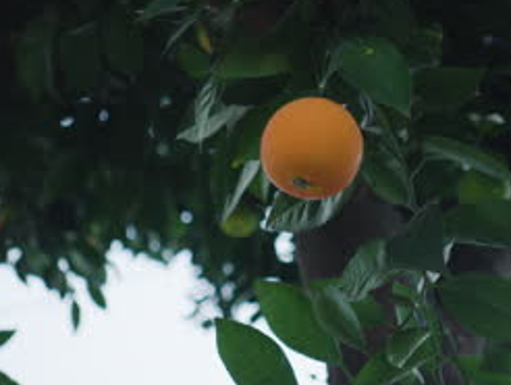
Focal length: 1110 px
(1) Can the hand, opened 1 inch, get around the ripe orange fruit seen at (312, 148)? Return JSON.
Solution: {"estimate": false}
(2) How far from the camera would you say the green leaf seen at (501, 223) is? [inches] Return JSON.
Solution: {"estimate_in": 28.2}
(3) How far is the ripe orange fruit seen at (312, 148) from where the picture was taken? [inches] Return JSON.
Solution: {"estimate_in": 29.1}
